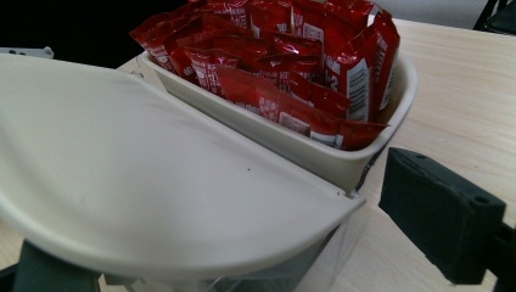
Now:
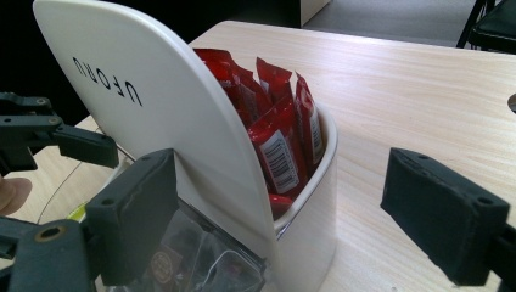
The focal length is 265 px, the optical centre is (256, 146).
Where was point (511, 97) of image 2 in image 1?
out of view
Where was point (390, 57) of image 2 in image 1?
[414, 38]
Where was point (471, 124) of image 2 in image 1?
[501, 104]
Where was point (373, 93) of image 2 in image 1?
hidden
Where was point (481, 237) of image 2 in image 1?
on the gripper
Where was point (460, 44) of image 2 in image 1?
hidden
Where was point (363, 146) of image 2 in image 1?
hidden
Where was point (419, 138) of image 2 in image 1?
[447, 114]
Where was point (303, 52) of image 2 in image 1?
hidden
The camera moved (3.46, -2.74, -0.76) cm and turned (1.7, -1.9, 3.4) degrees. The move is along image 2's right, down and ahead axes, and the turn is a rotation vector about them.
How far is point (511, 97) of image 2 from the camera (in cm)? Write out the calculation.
In image 1: out of view, so can't triangulate
Depth by eye ≈ 27.5 cm
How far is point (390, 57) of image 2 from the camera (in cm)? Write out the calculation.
In image 1: (414, 38)
Lens distortion: small
With the camera's turn undone = (414, 38) rotated by (-1.7, 1.9, -3.4) degrees = (418, 36)
Disparity in x = 418 − 390 = 28 px
Pixels from centre = 418 − 256 = 162 px
Depth = (focal length × move right − pixels from centre × move ahead) ÷ disparity = (265 × 3.46 − 162 × (-0.76)) ÷ 28 = (916.9 − (-123.12)) ÷ 28 = 1040.02 ÷ 28 = 37.1 cm
